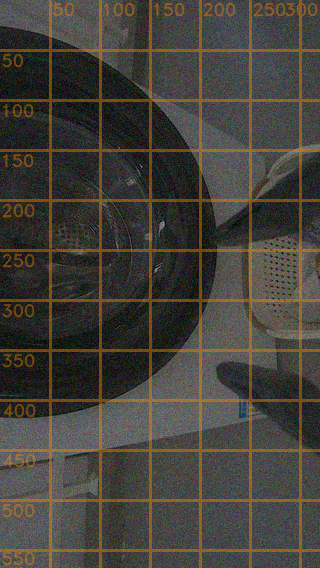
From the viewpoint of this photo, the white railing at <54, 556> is 40.2 inches away.
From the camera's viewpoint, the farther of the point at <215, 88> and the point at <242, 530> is the point at <215, 88>.
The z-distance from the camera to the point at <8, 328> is 13.7 inches.
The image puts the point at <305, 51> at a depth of 25.1 inches.
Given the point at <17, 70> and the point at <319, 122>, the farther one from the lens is the point at <319, 122>.
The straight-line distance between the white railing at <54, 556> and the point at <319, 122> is 61.9 inches.
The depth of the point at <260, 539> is 22.1 inches.
